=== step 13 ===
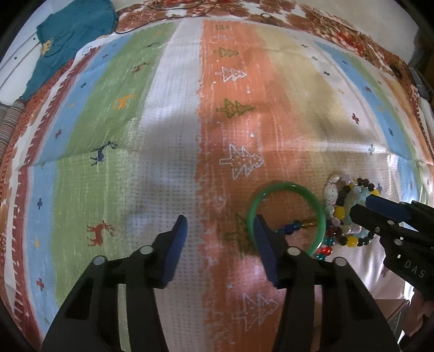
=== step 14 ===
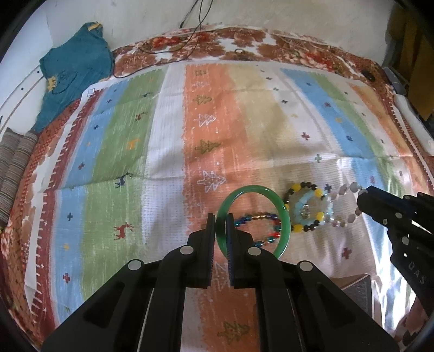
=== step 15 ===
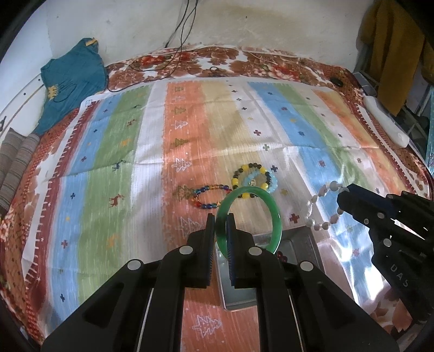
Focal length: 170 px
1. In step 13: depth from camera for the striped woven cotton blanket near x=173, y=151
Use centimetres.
roughly 15.0 cm
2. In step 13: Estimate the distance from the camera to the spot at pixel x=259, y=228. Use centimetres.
roughly 10.1 cm
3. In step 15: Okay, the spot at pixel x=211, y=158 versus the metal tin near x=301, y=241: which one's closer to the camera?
the metal tin near x=301, y=241
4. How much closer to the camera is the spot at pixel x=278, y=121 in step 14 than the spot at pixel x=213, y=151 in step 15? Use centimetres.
5.4 cm
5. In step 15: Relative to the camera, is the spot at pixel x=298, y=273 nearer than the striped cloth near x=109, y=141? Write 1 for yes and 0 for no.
1
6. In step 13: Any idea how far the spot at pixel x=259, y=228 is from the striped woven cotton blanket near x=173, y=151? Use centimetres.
roughly 10.1 cm
